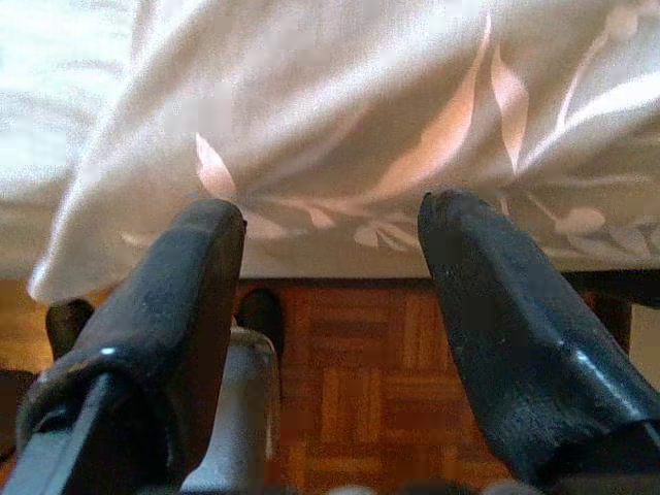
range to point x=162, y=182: 118 millimeters
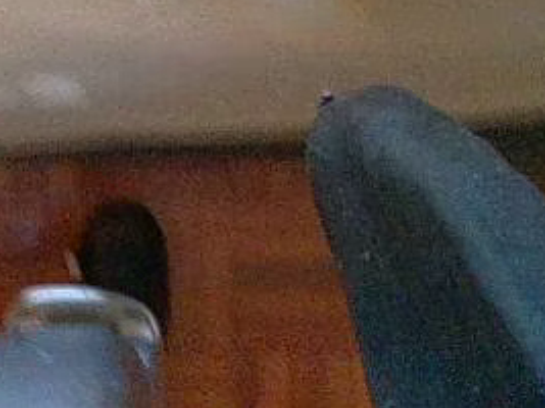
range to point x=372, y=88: 97 millimeters
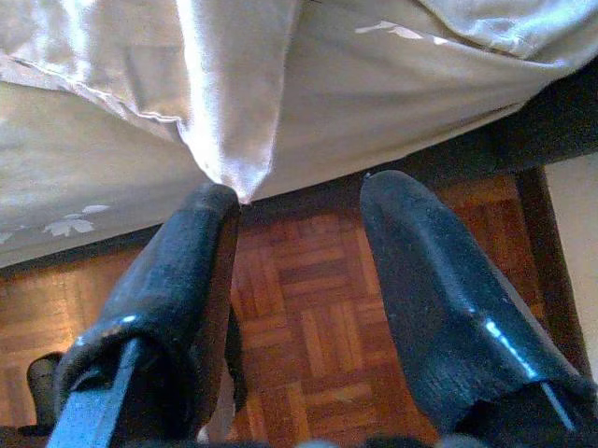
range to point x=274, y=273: 698 millimeters
